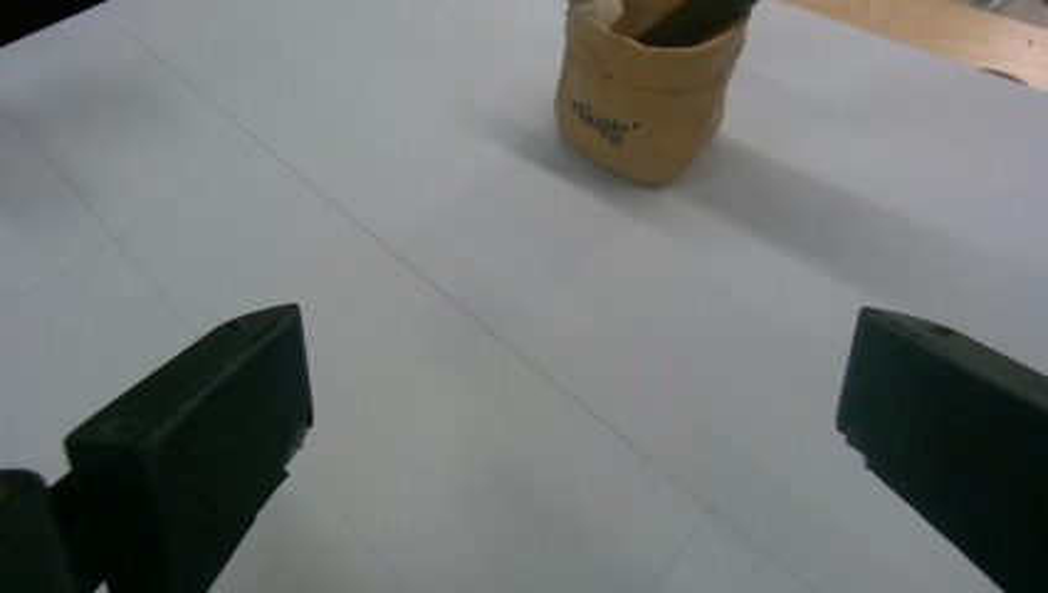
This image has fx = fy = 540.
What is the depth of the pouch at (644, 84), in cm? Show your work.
True size ≈ 7.6 cm
Endpoints: (561, 72), (724, 96)
Size in pixels = √((724 - 561)² + (96 - 72)²) = 165 px
Distance = focal length × true size / size in pixels = 540 × 7.6 / 165 = 24.9 cm
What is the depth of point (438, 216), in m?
0.276
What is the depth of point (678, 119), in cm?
23.6
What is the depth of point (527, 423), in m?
0.213
